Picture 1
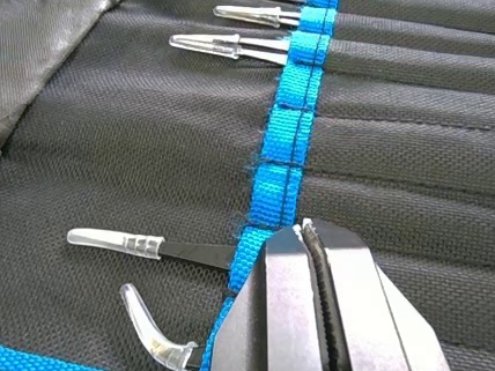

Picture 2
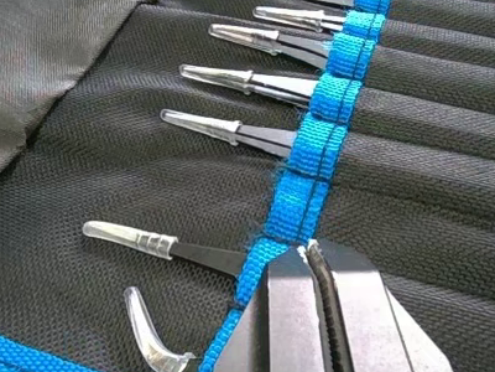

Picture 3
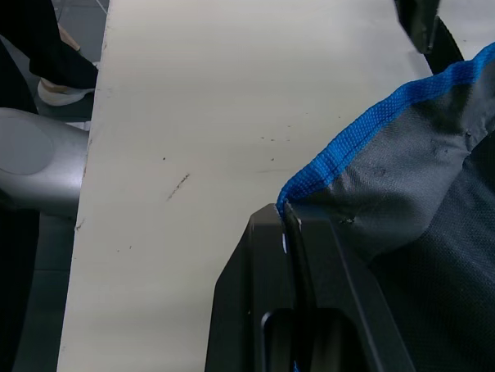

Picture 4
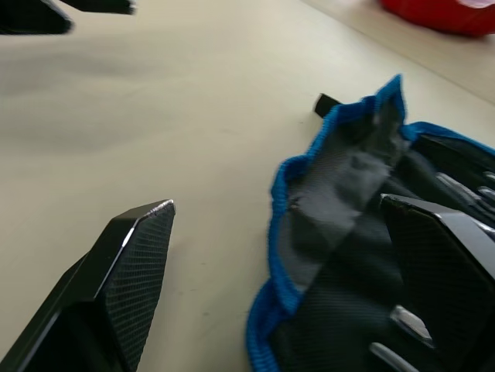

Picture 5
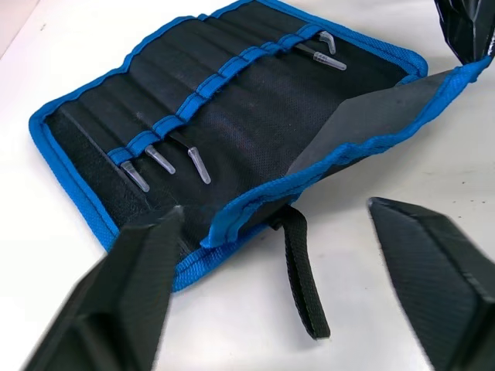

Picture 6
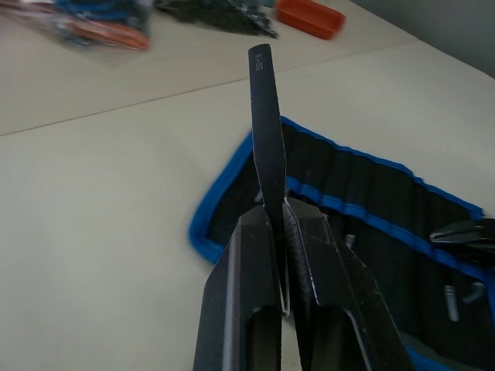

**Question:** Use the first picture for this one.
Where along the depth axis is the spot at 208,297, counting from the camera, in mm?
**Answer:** about 112 mm

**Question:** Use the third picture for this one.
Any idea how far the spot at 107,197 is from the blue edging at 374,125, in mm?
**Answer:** about 109 mm

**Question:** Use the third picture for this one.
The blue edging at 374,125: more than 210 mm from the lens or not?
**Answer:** no

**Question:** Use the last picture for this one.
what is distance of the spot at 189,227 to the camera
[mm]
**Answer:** about 173 mm

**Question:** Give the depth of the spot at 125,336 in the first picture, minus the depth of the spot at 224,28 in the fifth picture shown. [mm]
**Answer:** -128 mm

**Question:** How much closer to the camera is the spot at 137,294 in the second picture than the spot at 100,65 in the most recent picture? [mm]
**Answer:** 155 mm

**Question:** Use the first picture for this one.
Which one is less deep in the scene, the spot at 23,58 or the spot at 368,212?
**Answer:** the spot at 368,212

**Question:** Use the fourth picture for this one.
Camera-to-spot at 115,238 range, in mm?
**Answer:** about 67 mm

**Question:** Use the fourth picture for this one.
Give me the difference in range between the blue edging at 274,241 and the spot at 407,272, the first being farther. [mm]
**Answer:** about 23 mm

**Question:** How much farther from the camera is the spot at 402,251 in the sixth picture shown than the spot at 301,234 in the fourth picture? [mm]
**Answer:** 89 mm

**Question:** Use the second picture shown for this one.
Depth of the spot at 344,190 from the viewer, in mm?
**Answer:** about 122 mm

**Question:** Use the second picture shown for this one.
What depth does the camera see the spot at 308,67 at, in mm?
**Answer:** about 154 mm

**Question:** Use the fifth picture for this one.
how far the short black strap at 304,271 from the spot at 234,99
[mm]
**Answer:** about 117 mm

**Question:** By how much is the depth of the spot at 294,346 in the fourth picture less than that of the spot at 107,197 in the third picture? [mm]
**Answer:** 48 mm

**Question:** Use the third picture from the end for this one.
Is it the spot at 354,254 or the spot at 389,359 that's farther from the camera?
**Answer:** the spot at 354,254

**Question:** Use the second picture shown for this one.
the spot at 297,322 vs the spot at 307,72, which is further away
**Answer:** the spot at 307,72

